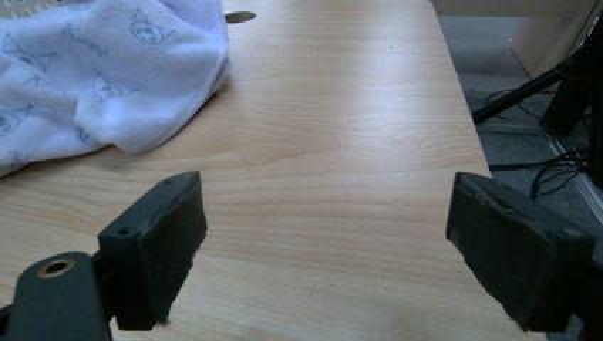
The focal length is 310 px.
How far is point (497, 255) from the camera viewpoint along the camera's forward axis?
75mm

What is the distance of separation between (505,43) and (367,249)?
2.377 m

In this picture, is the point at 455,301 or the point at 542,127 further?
the point at 542,127

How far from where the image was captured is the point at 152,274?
6.7 cm

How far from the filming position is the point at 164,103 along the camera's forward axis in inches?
8.68

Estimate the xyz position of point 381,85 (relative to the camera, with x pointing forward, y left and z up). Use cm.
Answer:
(25.3, -6.6, 6.9)

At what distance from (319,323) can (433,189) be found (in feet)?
0.307

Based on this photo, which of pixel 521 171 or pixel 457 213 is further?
pixel 521 171

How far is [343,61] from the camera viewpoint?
291 millimetres

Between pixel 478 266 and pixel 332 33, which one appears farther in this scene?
pixel 332 33

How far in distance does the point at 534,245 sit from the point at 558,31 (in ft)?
6.307

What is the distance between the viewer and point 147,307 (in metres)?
0.066

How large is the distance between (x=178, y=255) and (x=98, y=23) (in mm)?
200

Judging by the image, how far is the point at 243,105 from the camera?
24.3cm

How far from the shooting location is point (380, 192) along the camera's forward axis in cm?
16.8

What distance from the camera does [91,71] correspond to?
0.686ft

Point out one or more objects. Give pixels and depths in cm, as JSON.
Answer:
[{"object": "towel", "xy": [100, 78], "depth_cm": 21.0}]

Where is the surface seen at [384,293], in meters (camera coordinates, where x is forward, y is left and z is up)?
(0.127, -0.034, -0.051)
